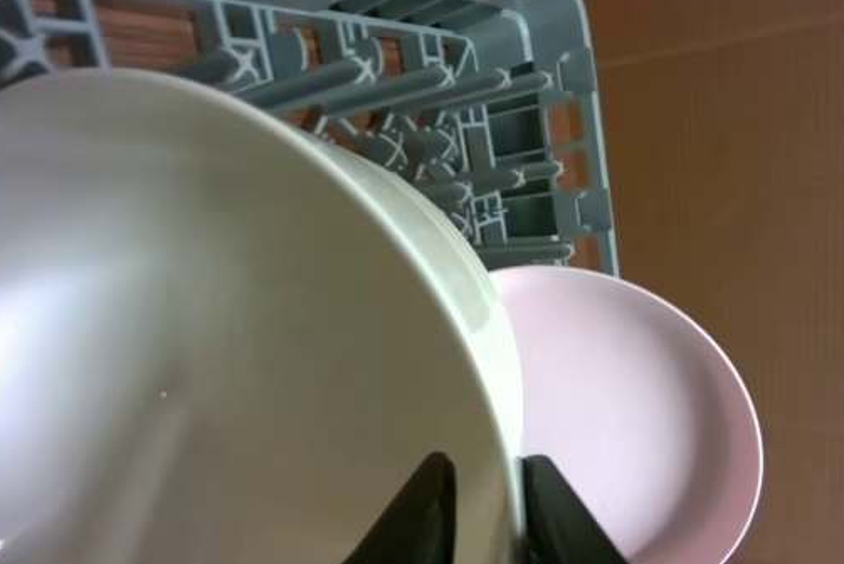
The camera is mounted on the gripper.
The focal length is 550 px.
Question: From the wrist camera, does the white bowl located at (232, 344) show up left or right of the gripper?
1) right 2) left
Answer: 2)

